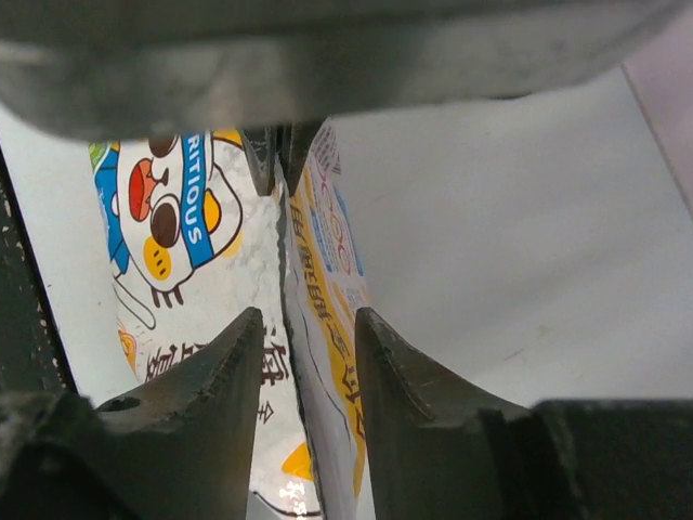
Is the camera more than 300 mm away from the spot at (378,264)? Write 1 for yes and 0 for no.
1

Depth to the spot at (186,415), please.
Approximately 6.9 cm.

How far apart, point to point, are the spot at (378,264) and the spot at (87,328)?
26.5 cm

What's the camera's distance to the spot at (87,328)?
36.5 cm, roughly.

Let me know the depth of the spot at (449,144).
Close to 51.2 cm.

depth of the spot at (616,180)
I'd say 57.8 cm.

